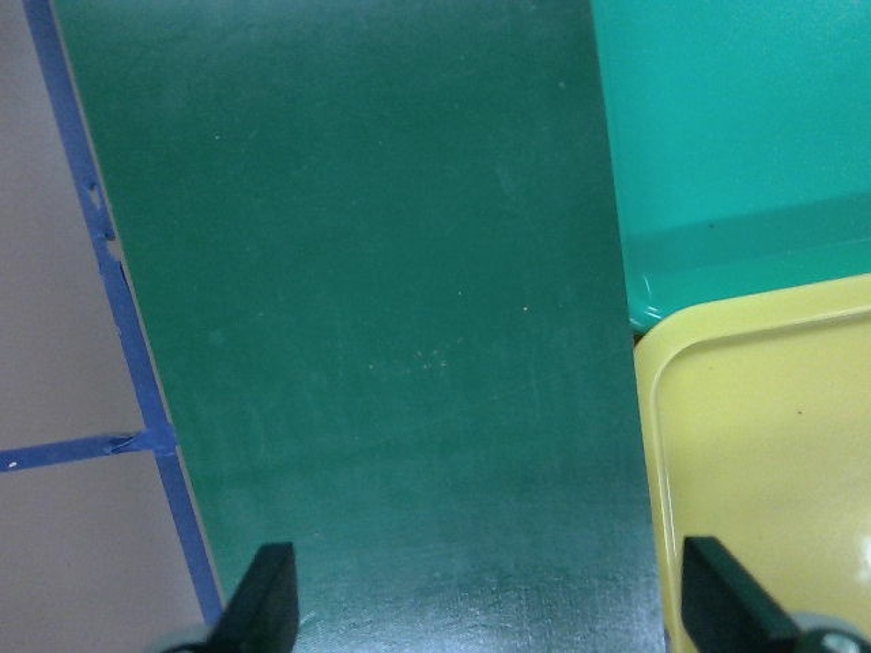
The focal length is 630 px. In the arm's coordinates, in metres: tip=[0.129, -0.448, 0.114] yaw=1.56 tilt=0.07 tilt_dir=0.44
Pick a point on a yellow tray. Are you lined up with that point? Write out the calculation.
Yellow tray: pixel (776, 450)
Spot straight below the gripper: (469, 472)
Gap right in the picture ≈ 0.143 m
Gap up in the picture ≈ -0.024 m (as if seen from straight overhead; perspective puts the point's pixel above the landing spot)
Picture right, in the arm's axes = (cos(yaw), sin(yaw)) = (cos(1.56), sin(1.56)) = (0.011, 1.000)
Picture up, in the arm's axes = (-sin(yaw), cos(yaw)) = (-1.000, 0.011)
Move = gap right × picture right + gap up × picture up = 0.143 × (0.011, 1.000) + (-0.024) × (-1.000, 0.011) = (0.026, 0.143) m
Goal = tip + move = (0.129, -0.448) + (0.026, 0.143) = (0.155, -0.305) m
Distance to move = √(0.026² + 0.143²) = 0.145 m
Lined up (within 0.02 m)? 0.145 ≥ 0.02, so no
